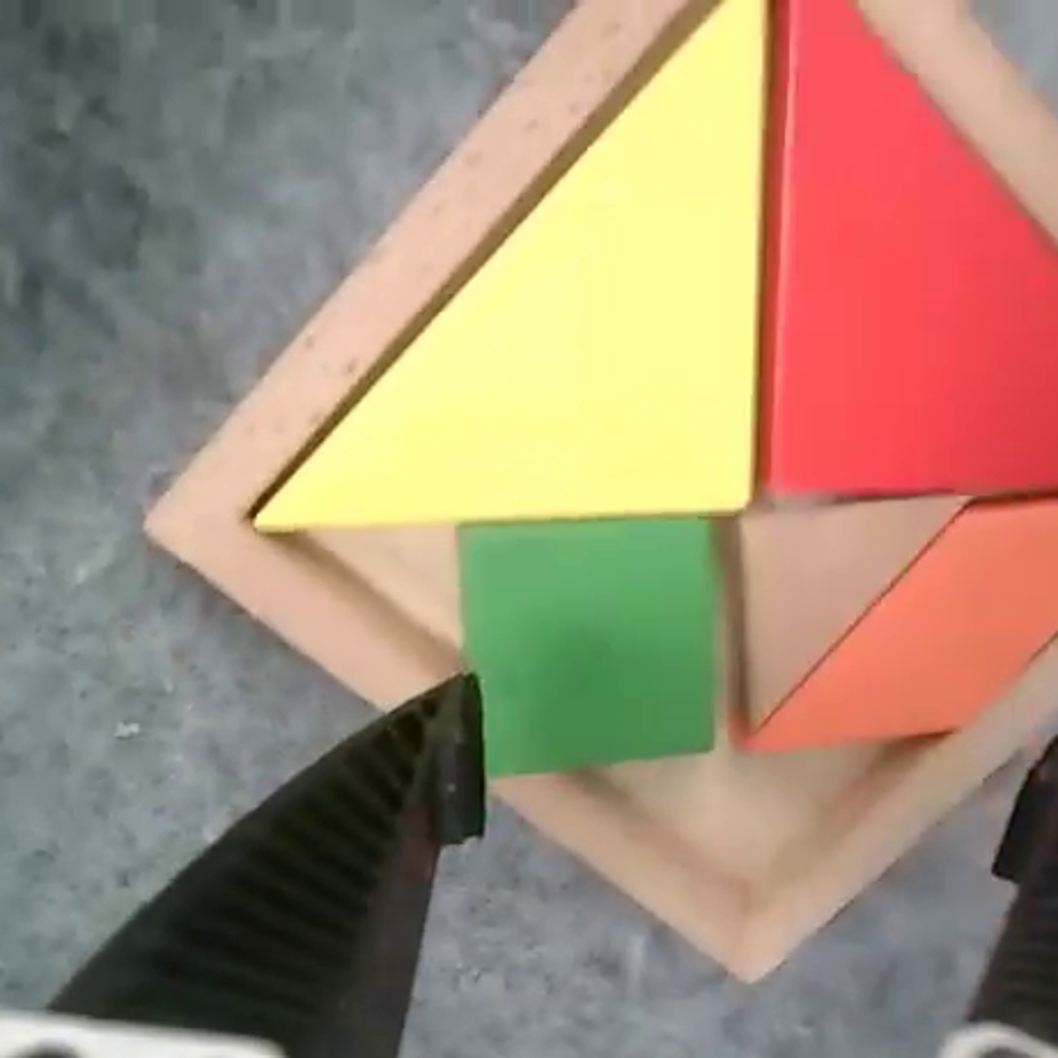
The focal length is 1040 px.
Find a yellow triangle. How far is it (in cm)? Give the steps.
Location: (579, 384)
Opposite edges: (497, 251), (752, 482)
Span in the image = √((752 − 497)² + (482 − 251)²) = 344 px
True span ≈ 4.6 cm
Distance = focal length × true span ÷ span in the image = 1040 × 4.6 ÷ 344 = 13.9 cm
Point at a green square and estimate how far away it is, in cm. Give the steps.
Location: (588, 613)
Opposite edges: (470, 651), (715, 635)
Span in the image = √((715 − 470)² + (651 − 635)²) = 246 px
True span ≈ 3.5 cm
Distance = focal length × true span ÷ span in the image = 1040 × 3.5 ÷ 246 = 14.8 cm
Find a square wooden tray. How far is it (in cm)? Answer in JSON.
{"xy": [742, 848], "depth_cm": 16.9}
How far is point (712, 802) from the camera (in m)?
0.166
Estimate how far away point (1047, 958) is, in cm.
8.5
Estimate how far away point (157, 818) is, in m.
0.163
